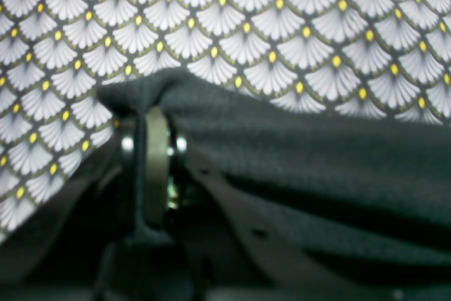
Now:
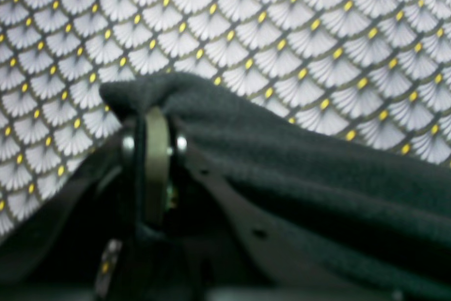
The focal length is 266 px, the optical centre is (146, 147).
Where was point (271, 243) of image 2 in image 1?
on the gripper
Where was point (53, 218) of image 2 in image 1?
on the gripper
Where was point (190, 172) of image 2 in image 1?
on the gripper
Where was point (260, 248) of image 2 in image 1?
on the gripper
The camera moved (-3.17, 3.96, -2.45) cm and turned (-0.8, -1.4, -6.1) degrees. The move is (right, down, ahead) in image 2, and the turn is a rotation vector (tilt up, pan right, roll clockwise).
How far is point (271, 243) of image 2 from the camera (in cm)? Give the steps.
Same point in image 1: it moves with the camera, so can't triangulate
Estimated depth ≈ 6.1 cm
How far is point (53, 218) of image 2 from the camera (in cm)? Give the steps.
Same point in image 1: it moves with the camera, so can't triangulate
Estimated depth ≈ 6.6 cm
